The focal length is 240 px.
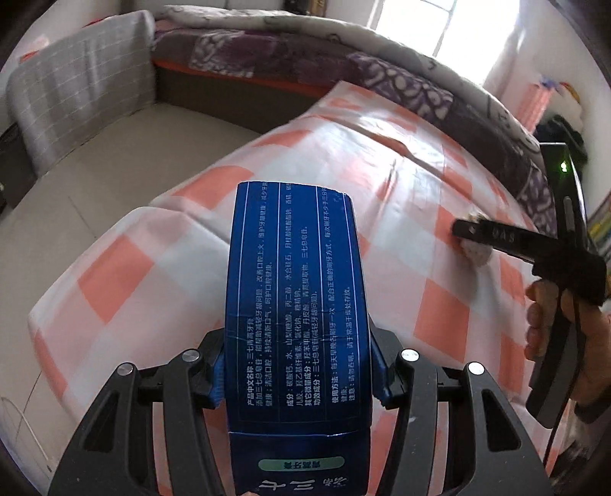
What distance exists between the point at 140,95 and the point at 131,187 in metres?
0.60

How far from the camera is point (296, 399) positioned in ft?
0.23

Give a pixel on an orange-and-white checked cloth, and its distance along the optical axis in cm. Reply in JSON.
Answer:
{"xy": [344, 161], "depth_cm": 24.3}

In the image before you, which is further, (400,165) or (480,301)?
(400,165)

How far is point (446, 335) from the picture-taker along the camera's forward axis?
15.2 cm

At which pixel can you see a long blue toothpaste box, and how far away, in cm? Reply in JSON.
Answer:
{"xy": [297, 290], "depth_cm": 8.8}

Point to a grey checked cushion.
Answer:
[80, 91]

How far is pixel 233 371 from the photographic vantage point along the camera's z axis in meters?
0.07

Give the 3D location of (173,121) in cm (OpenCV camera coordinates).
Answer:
(-50.3, -52.0, 72.6)

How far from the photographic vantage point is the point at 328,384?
75mm

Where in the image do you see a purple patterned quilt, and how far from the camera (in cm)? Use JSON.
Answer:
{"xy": [400, 79], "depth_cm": 40.4}

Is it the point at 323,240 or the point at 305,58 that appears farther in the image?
the point at 305,58

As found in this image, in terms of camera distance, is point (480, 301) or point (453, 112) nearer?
point (480, 301)

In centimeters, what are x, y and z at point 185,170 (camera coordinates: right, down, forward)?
(-33.5, -24.1, 59.8)

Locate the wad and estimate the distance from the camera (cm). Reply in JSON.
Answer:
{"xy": [475, 252], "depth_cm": 19.2}

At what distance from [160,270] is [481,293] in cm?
28.2

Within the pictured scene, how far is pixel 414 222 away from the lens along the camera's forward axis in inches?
8.38

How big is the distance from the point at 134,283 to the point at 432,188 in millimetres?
324

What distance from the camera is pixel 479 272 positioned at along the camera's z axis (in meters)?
0.20

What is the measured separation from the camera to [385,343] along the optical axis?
0.08 meters

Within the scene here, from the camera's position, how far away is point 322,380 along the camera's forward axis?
0.07 m

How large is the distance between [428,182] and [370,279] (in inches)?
7.31
